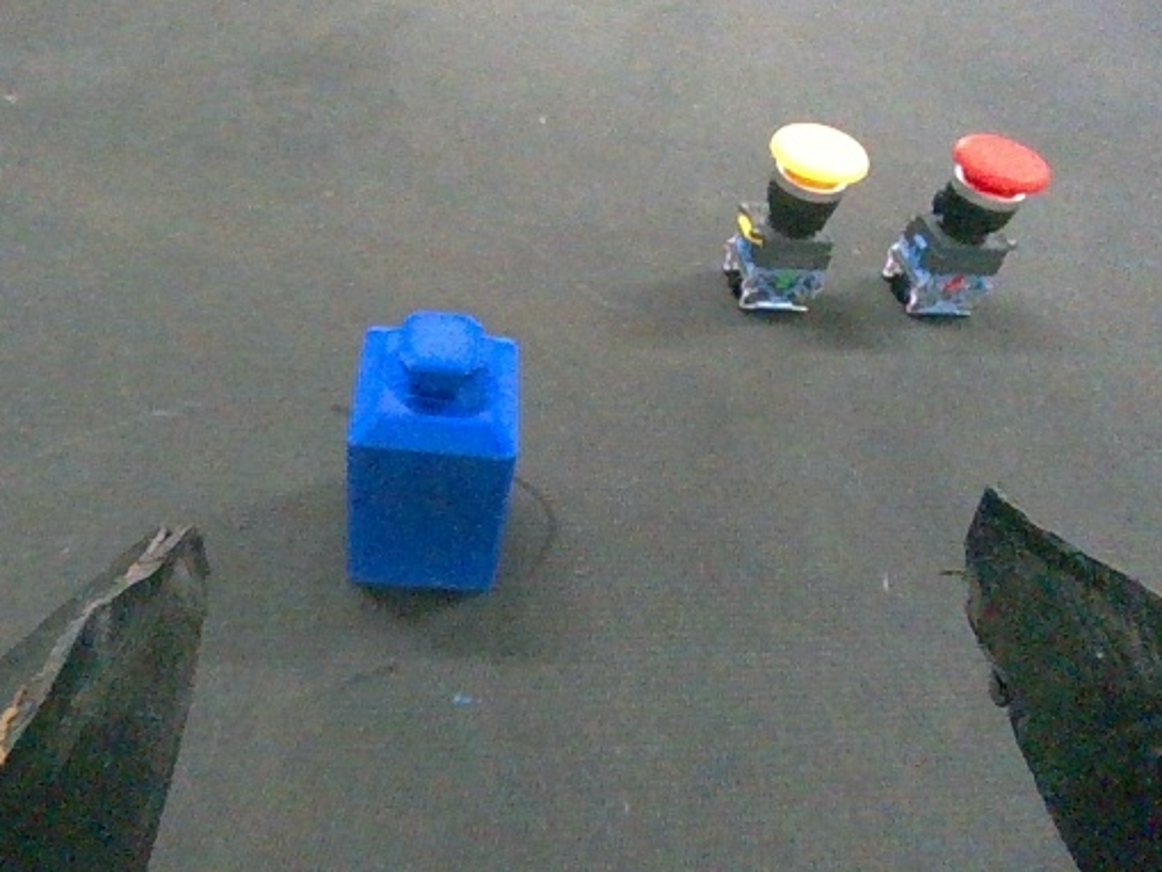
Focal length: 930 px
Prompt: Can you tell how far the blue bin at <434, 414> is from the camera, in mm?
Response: About 248 millimetres.

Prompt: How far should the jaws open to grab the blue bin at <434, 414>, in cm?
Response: About 4.5 centimetres.

